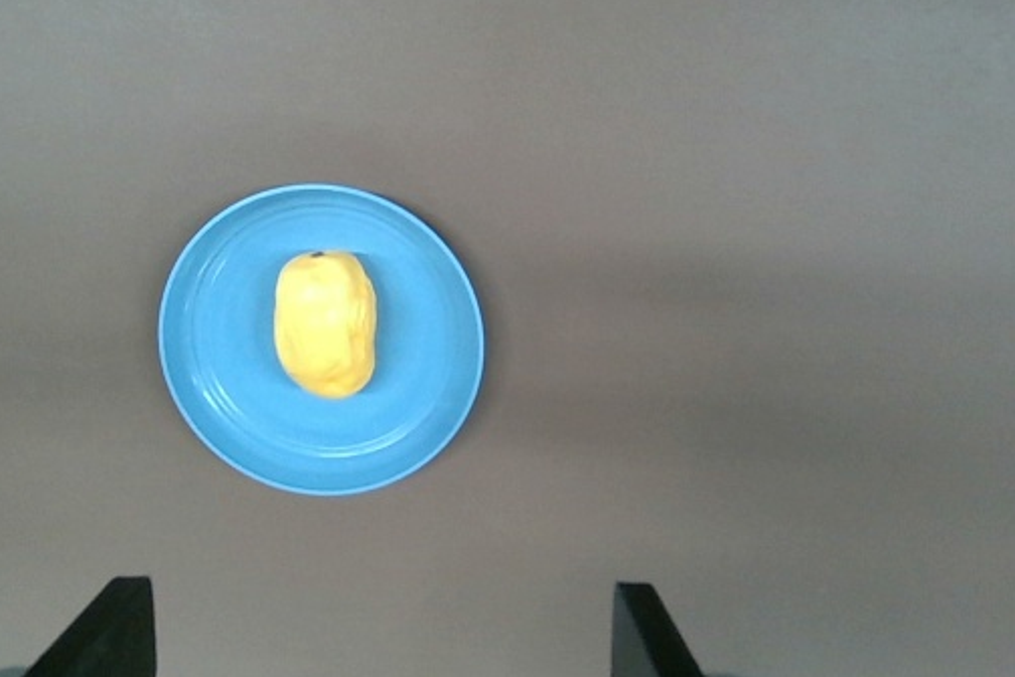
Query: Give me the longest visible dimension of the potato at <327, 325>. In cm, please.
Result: 8.4 cm
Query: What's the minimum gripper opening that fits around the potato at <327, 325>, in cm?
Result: 5.7 cm
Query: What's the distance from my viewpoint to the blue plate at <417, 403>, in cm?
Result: 49.5 cm
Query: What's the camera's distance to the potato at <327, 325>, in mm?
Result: 438 mm
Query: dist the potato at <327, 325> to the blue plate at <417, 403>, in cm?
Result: 9.1 cm
